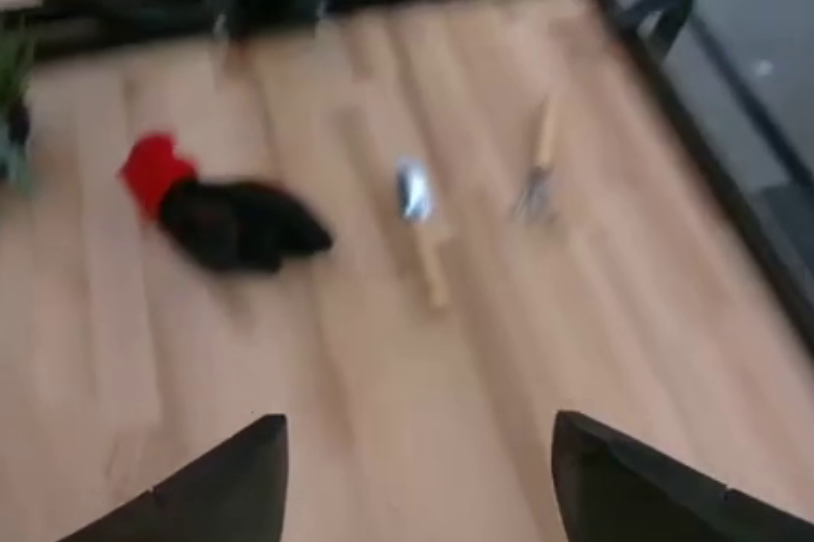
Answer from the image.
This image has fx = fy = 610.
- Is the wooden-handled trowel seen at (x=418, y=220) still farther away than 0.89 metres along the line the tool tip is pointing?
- no
